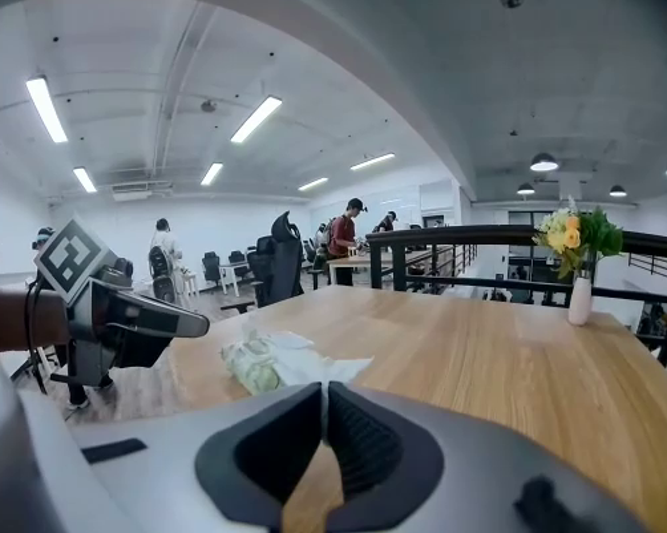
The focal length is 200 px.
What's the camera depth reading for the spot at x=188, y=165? about 439cm
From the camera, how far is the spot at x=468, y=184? about 407cm
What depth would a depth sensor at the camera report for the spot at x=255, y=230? about 608cm
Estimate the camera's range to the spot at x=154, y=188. about 393cm
